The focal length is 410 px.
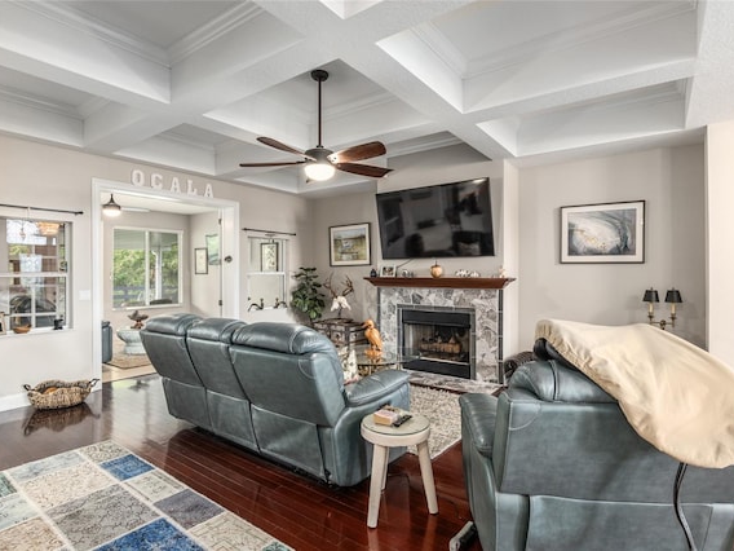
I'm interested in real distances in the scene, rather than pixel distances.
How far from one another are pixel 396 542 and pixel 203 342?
1.81 meters

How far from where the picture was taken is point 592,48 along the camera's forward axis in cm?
308

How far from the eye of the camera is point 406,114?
4189mm

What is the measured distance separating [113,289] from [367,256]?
18.6ft

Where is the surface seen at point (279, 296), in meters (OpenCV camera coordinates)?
(-1.53, 0.38, 7.33)

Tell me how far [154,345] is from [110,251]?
257 inches

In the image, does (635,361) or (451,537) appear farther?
(451,537)

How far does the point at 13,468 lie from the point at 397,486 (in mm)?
2756

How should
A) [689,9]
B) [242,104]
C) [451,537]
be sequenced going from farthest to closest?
[242,104]
[689,9]
[451,537]

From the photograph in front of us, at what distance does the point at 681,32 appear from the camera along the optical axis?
8.96 ft

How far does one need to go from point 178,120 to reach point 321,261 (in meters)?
4.11

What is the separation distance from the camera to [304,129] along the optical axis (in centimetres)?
483

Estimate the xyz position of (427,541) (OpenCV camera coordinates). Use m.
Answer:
(0.31, 1.38, 2.13)

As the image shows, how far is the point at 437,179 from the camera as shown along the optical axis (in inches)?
221

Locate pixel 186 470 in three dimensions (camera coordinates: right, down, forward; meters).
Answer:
(-1.27, 1.37, 2.94)

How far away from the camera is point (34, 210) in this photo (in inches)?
180

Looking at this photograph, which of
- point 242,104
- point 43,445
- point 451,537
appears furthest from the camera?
point 242,104

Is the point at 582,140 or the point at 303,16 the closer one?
the point at 303,16

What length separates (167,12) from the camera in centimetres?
295

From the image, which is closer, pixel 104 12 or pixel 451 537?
pixel 451 537

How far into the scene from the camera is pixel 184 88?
3.41m

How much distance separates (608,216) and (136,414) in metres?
5.56

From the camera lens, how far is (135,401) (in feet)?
14.9
